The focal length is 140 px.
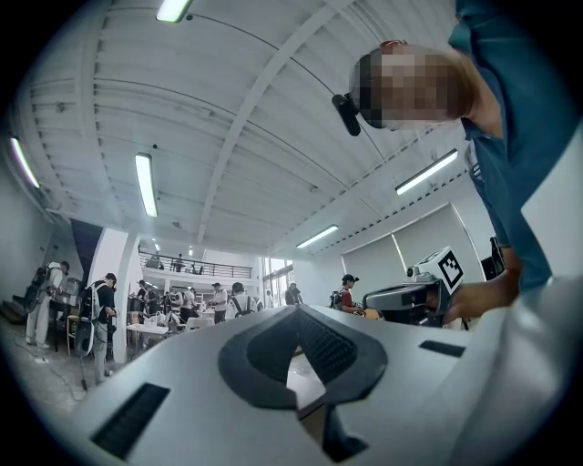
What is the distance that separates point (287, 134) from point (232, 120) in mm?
577

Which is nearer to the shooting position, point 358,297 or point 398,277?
point 398,277

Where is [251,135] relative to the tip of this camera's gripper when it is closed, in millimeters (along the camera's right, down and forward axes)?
(-444, -1096, 1121)

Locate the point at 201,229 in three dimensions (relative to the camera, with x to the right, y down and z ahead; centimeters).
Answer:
(-178.2, -8.5, 239.3)

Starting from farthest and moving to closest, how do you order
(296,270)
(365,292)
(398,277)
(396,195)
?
(296,270)
(365,292)
(398,277)
(396,195)

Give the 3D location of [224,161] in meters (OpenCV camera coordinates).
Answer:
(-0.770, -0.815, 1.343)

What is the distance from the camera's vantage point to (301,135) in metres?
1.304

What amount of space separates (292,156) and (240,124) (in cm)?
70.7

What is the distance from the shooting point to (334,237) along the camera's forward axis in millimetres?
3854

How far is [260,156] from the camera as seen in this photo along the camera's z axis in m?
1.475

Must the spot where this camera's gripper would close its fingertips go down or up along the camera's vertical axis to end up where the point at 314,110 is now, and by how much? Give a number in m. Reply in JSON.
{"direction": "up", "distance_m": 1.267}

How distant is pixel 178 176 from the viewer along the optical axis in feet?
4.774

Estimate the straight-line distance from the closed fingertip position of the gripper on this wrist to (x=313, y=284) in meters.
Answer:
4.980

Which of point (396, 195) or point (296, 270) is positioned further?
point (296, 270)

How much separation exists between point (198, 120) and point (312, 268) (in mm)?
4884

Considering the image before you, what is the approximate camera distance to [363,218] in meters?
3.096

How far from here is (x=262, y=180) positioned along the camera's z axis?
71.53 inches

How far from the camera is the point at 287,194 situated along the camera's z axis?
2132 millimetres

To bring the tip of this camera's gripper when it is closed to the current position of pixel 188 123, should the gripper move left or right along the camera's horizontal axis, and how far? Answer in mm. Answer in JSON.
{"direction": "left", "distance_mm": 1059}

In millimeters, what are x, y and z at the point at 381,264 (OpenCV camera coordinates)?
(2363, 816, 3301)

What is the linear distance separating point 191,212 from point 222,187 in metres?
0.930

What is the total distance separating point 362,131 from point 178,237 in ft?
12.282

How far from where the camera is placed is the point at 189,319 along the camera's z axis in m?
2.434

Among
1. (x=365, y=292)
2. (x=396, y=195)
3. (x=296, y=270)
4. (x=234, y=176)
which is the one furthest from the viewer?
(x=296, y=270)

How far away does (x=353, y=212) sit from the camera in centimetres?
278.0

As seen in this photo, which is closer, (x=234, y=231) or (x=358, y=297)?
(x=234, y=231)

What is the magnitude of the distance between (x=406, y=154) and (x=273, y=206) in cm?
226.5
